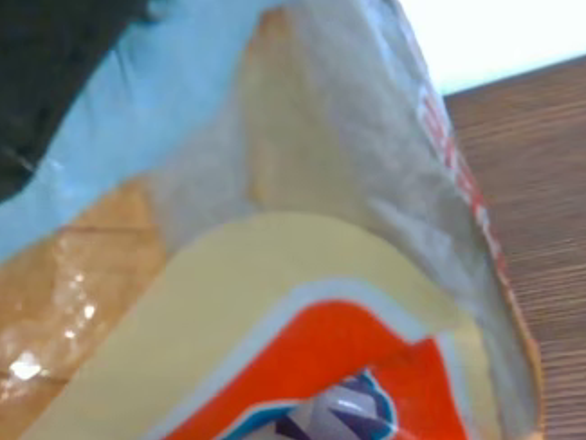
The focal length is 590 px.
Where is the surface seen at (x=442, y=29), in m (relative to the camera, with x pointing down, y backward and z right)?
(-0.075, -0.239, 0.059)

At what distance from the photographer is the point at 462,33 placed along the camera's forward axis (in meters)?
0.24

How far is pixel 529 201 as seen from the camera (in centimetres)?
23.3

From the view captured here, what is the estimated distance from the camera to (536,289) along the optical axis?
21.7 cm

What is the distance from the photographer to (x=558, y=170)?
0.23m

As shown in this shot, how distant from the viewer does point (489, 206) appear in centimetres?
23.8

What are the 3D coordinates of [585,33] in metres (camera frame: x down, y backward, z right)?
(-0.075, -0.243, 0.117)

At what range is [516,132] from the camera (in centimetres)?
24.7

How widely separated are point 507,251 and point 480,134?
0.06 m

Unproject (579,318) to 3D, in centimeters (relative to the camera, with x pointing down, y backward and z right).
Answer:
(3.5, -20.7, 10.1)

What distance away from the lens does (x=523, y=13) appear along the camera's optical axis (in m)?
0.23

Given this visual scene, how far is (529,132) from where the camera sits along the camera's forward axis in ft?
0.80

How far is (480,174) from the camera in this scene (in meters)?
0.25
